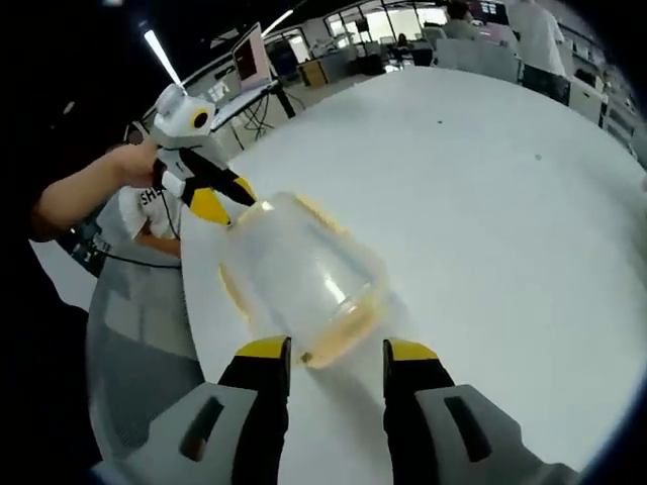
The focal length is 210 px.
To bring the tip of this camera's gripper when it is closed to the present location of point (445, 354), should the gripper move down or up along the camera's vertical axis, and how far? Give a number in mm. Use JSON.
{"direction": "down", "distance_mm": 38}

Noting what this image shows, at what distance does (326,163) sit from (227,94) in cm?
539.9

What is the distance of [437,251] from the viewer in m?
0.208

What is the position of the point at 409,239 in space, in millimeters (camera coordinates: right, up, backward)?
(87, 7, -228)

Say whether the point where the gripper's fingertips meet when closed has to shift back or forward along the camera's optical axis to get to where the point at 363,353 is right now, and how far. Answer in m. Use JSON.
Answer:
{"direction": "forward", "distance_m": 0.051}

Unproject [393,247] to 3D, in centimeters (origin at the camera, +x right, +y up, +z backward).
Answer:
(6.9, -0.1, -23.1)

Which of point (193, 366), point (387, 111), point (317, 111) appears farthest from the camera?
point (317, 111)

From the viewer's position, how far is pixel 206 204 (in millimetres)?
189

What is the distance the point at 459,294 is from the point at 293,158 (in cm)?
40.9

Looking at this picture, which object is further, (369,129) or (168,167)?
(369,129)

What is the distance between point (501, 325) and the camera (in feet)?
0.460

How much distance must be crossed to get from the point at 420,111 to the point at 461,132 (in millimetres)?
140

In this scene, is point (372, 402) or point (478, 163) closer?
point (372, 402)

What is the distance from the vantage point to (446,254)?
202 millimetres

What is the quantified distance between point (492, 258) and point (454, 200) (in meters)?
0.091

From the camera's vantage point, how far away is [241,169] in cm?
52.4

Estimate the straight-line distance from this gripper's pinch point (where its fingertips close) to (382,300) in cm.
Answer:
8.3

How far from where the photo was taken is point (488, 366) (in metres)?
0.126

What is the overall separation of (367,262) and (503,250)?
0.514 ft

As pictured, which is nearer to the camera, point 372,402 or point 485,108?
point 372,402

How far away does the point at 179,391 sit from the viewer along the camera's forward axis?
7.34 inches

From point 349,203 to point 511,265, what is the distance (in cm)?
22.1

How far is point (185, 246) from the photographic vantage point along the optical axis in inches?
16.44

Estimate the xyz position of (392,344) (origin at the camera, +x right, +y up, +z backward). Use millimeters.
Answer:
(34, -54, -106)

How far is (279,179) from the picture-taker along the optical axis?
0.403 metres

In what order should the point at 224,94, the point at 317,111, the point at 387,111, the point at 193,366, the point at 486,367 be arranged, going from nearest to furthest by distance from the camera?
1. the point at 486,367
2. the point at 193,366
3. the point at 387,111
4. the point at 317,111
5. the point at 224,94

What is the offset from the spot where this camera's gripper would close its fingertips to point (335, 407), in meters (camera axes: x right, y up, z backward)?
(-0.008, -0.092, -0.028)
